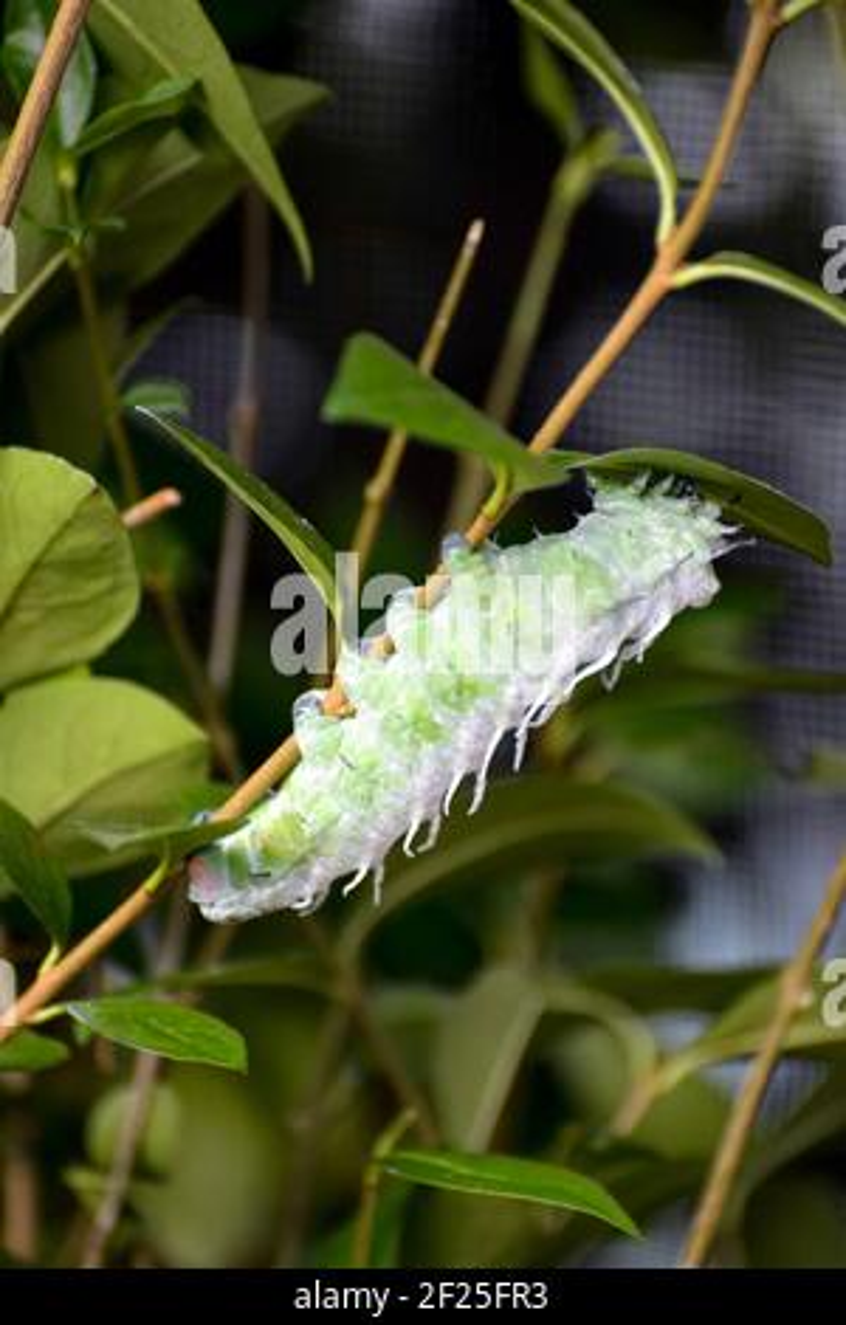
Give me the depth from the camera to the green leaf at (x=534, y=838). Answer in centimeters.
approx. 65.7 cm
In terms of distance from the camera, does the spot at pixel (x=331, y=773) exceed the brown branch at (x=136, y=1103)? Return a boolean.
false
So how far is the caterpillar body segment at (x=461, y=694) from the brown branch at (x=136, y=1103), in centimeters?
approx. 16.2 cm
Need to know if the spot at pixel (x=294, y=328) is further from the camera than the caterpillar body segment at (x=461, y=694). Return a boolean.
true
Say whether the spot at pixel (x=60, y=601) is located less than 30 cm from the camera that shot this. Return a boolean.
false
